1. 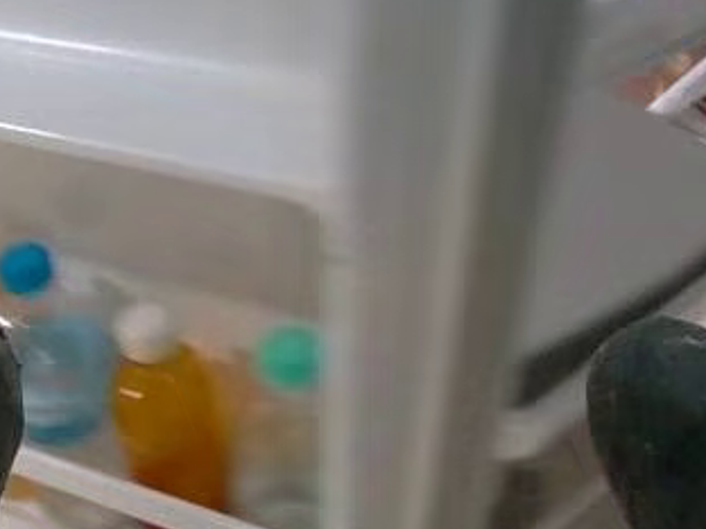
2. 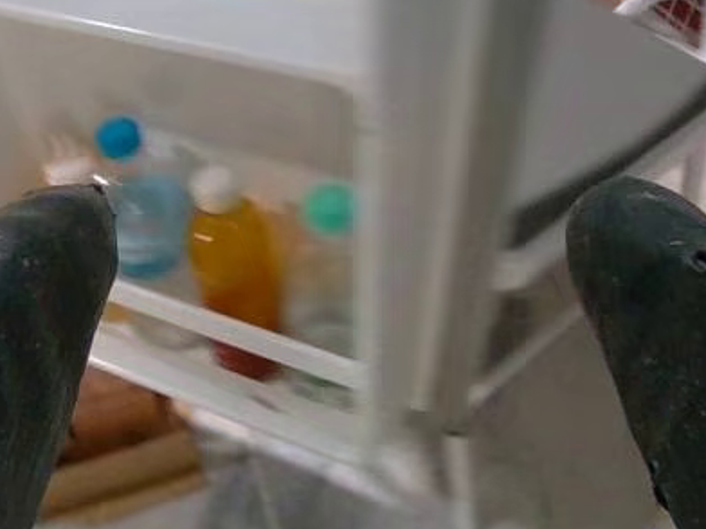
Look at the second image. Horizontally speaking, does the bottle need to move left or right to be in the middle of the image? right
